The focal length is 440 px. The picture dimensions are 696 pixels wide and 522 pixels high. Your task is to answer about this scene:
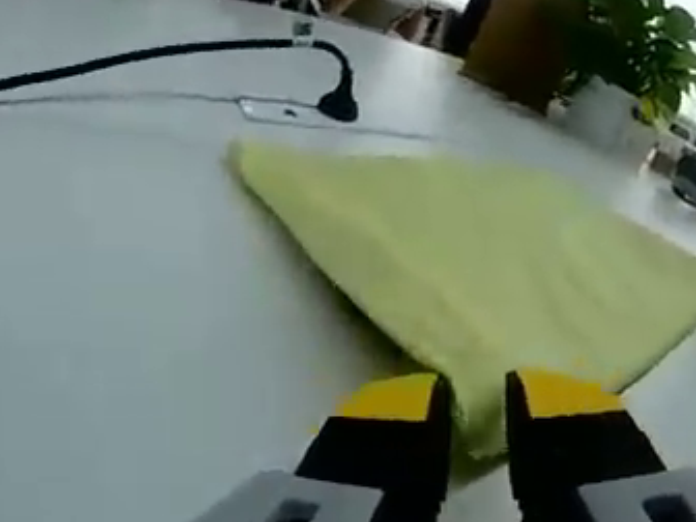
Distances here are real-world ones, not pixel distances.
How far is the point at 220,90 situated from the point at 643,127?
0.775m

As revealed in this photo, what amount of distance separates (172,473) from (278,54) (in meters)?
0.487

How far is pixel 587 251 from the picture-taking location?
0.288 meters

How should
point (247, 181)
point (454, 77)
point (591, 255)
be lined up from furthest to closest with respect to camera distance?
point (454, 77)
point (591, 255)
point (247, 181)

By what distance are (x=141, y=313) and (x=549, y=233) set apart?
0.274 meters

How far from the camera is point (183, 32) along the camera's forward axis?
17.32 inches

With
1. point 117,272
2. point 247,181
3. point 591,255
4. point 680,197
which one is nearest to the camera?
point 117,272

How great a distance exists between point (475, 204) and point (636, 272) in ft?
0.458

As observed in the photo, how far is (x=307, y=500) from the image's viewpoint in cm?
6.9

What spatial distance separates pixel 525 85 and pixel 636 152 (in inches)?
11.01

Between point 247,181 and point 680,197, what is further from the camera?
point 680,197

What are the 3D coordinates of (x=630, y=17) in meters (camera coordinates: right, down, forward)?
(0.516, -0.457, 0.598)

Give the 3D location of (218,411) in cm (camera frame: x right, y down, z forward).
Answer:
(-4.3, 4.7, 12.8)

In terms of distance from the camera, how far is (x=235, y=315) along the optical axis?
0.531 ft

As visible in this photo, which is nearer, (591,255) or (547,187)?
(591,255)

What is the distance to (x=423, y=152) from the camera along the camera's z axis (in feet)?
1.203

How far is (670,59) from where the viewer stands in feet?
1.898

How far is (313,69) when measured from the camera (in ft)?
1.573

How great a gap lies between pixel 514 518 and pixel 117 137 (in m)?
0.262

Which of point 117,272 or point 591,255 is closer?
point 117,272

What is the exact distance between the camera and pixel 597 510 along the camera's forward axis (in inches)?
2.08

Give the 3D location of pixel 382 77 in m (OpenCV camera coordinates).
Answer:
(0.039, -0.250, 0.562)

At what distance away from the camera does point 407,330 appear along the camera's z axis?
0.540 ft
